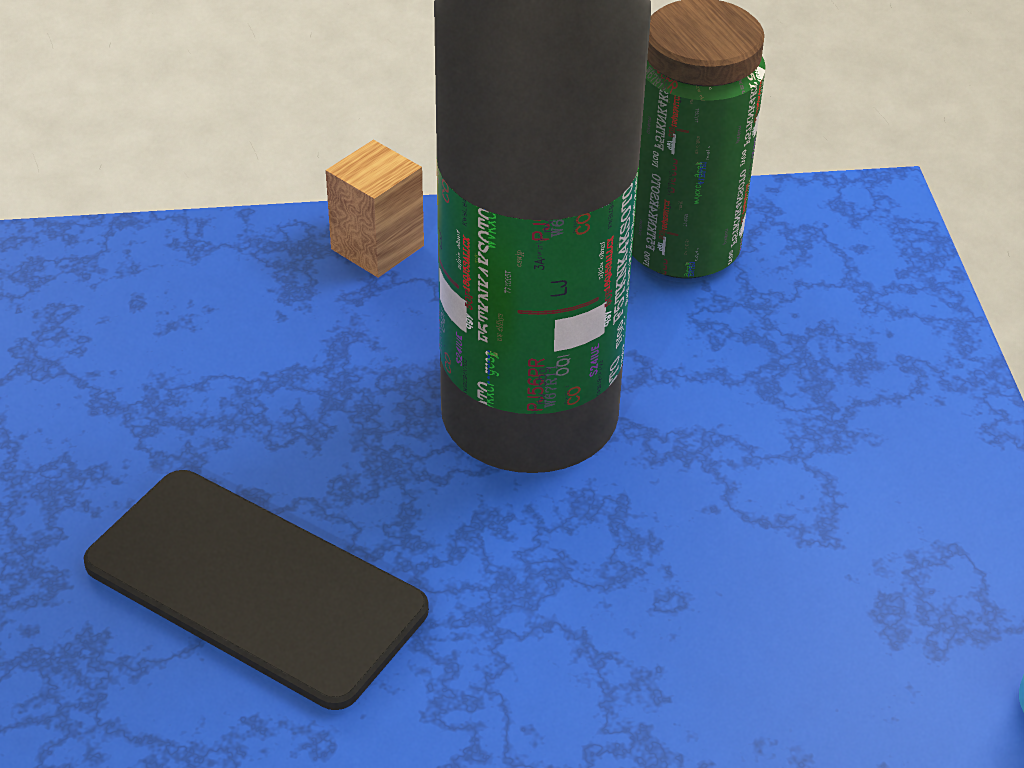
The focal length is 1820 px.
in the picture how much farther away the block near [375, 207] is than the phone near [258, 588]
Don't use digits. thirteen centimetres
How far from the camera would you say point [359, 653] is? Don't use digits. seventy-eight centimetres
What's the distance from my viewpoint to the jar near [697, 136]? Don't use digits. ninety centimetres
how much deeper in the frame is point [938, 157] than point [681, 70]
Don't use digits. one hundred seventy centimetres
Say which is more distant from the camera: point [768, 107] or point [451, 388]. point [768, 107]
please estimate depth for point [558, 506]
Don't use digits. eighty-five centimetres
Depth to point [288, 43], please. Don't use digits. two hundred seventy-six centimetres
Straight-line distance, the phone near [258, 588] to the jar near [697, 136]? Don't use digits. thirty-one centimetres
